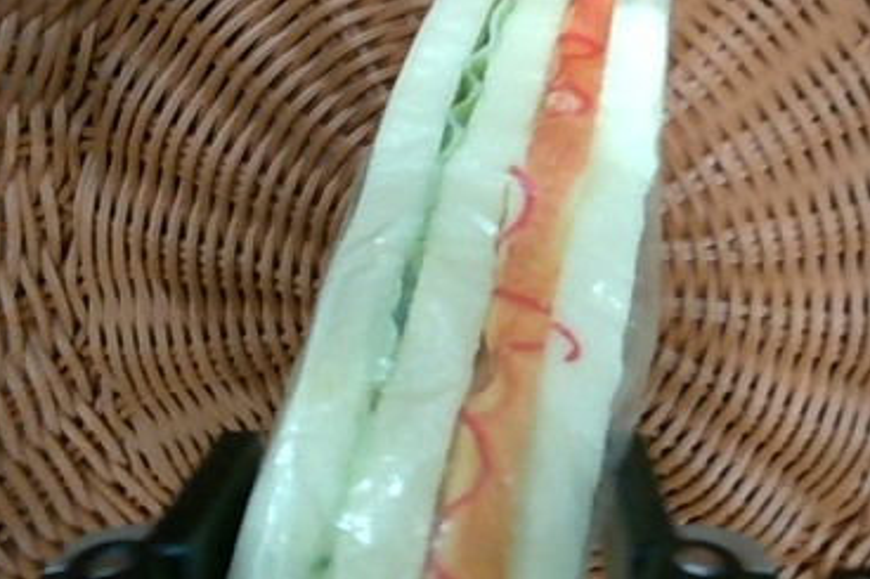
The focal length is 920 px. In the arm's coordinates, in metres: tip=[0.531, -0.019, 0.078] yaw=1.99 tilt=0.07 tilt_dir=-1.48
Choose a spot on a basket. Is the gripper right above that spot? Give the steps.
Basket: at (74, 72)
Where the gripper would land: (437, 471)
Offset right in the picture ≈ -0.097 m
Offset up in the picture ≈ 0.070 m
Picture right, in the arm's axes = (cos(yaw), sin(yaw)) = (cos(1.99), sin(1.99)) = (-0.407, 0.913)
Picture up, in the arm's axes = (-sin(yaw), cos(yaw)) = (-0.913, -0.407)
Move = offset right * picture right + offset up * picture up = -0.097 * (-0.407, 0.913) + 0.070 * (-0.913, -0.407) = (-0.024, -0.117) m
Target = tip + move = (0.531, -0.019) + (-0.024, -0.117) = (0.507, -0.136) m
Distance to move = sqrt((-0.024)^2 + (-0.117)^2) = 0.119 m
Lined up (within 0.02 m)? 0.119 >= 0.02, so no
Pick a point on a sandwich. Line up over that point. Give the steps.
Sandwich: at (481, 332)
Where the gripper would land: (437, 471)
Offset right in the picture ≈ 0.009 m
Offset up in the picture ≈ 0.030 m
Picture right, in the arm's axes = (cos(yaw), sin(yaw)) = (cos(1.99), sin(1.99)) = (-0.407, 0.913)
Picture up, in the arm's axes = (-sin(yaw), cos(yaw)) = (-0.913, -0.407)
Move = offset right * picture right + offset up * picture up = 0.009 * (-0.407, 0.913) + 0.030 * (-0.913, -0.407) = (-0.031, -0.004) m
Target = tip + move = (0.531, -0.019) + (-0.031, -0.004) = (0.500, -0.023) m
Distance to move = sqrt((-0.031)^2 + (-0.004)^2) = 0.031 m
Lined up already (within 0.02 m)? 0.031 >= 0.02, so no
